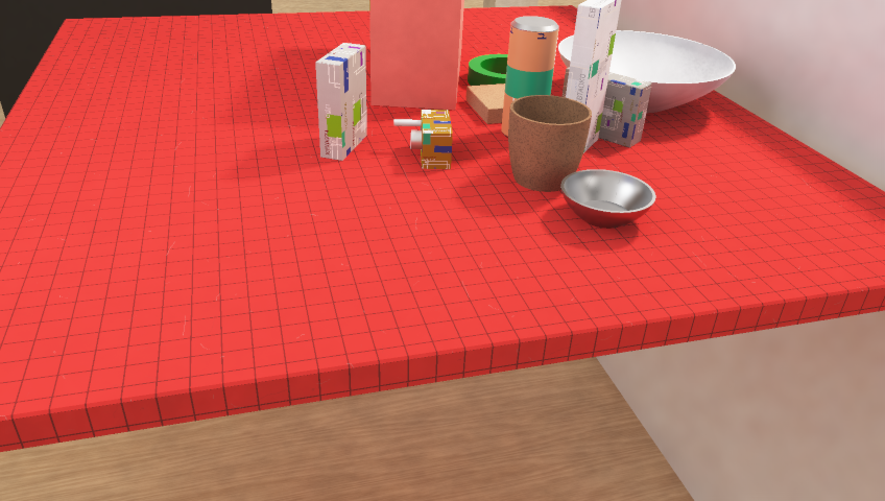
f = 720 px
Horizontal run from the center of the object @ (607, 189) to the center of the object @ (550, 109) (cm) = 9.3
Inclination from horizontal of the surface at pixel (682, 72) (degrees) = 39
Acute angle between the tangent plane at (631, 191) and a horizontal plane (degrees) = 56
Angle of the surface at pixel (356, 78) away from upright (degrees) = 0
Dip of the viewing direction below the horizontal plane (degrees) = 32
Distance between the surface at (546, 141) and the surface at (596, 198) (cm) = 7.8
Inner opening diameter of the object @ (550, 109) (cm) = 7.6
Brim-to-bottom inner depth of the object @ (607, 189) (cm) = 2.5
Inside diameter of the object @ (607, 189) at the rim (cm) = 8.3
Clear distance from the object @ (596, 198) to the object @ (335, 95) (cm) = 23.9
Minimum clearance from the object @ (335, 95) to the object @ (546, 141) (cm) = 17.2
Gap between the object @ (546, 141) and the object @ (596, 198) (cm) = 1.1
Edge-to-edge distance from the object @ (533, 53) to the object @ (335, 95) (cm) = 15.9
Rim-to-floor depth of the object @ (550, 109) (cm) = 7.1
